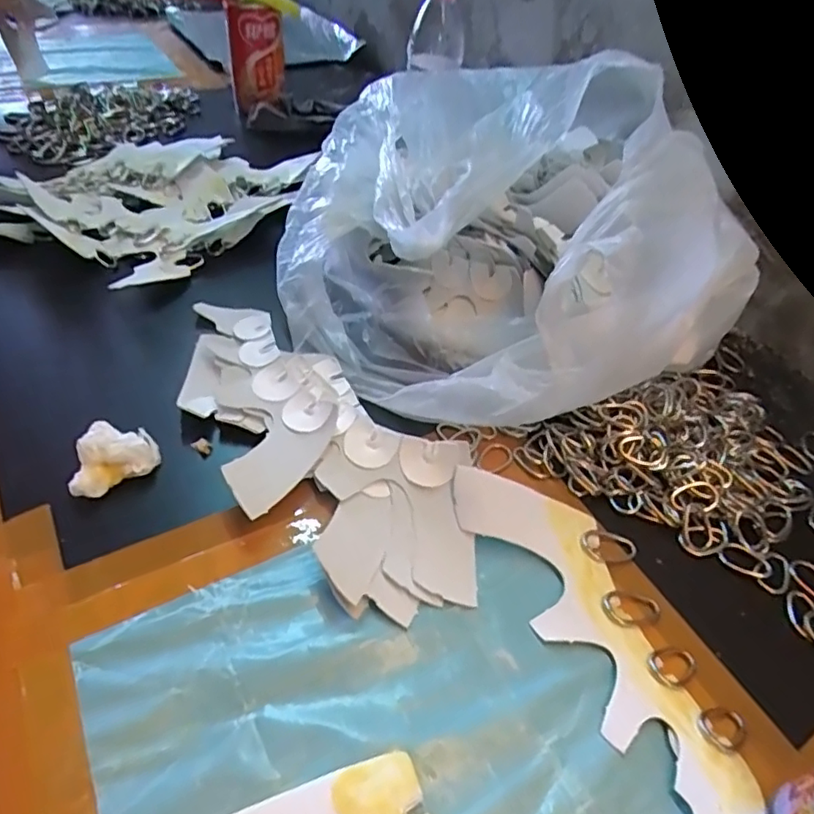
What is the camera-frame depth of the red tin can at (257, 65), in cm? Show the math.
Edge pixels: (233, 0), (246, 117)
True span across the view ≈ 14.6 cm
Apparent span = √((246 − 233)² + (117 − 0)²) = 118 px
Focal length ≈ 590 px
Distance from the camera = focal length × true span ÷ apparent span = 590 × 14.6 ÷ 118 = 73.0 cm
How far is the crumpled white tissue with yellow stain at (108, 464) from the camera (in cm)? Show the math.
Edge pixels: (77, 458), (161, 458)
True span across the view ≈ 5.0 cm
Apparent span = 161 − 77 = 84 px
Distance from the camera = focal length × true span ÷ apparent span = 590 × 5.0 ÷ 84 = 35.1 cm
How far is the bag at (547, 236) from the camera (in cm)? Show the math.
Edge pixels: (278, 248), (757, 248)
True span across the view ≈ 37.2 cm
Apparent span = 757 − 278 = 479 px
Distance from the camera = focal length × true span ÷ apparent span = 590 × 37.2 ÷ 479 = 45.8 cm
